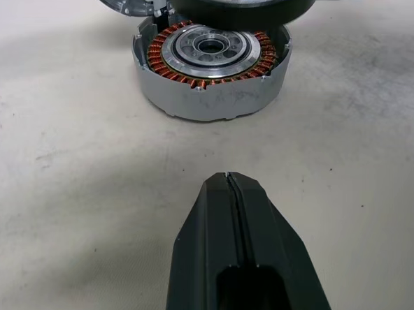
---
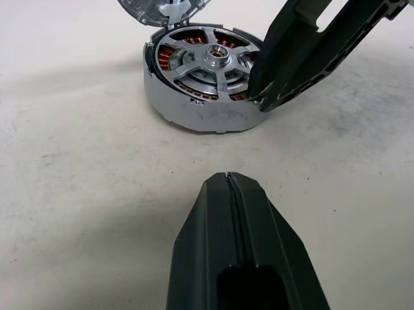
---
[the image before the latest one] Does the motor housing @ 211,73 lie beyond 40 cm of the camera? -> no
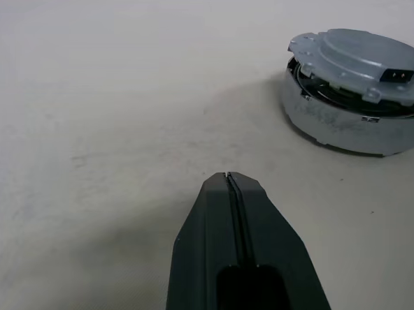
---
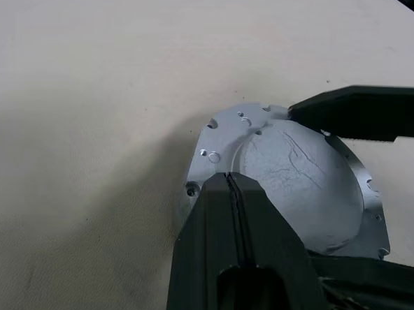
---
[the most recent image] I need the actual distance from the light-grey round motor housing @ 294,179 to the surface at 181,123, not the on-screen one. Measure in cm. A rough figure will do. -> 8
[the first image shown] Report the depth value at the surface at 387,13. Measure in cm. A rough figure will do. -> 23
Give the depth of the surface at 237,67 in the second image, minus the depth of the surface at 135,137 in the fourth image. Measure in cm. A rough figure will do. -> 4
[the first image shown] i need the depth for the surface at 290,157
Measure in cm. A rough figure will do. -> 14
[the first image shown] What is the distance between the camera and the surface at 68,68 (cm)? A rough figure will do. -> 19
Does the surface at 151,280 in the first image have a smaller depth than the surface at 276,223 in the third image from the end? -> no
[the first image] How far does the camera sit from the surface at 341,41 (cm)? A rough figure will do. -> 20
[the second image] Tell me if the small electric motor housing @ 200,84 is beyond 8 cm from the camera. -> yes
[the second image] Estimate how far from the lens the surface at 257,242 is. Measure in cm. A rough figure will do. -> 6
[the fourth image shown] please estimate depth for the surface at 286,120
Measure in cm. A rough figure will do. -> 14
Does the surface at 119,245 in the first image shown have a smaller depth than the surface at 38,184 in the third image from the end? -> yes
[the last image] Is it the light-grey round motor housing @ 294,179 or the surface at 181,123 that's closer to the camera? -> light-grey round motor housing @ 294,179
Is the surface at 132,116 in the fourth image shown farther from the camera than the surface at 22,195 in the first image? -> yes
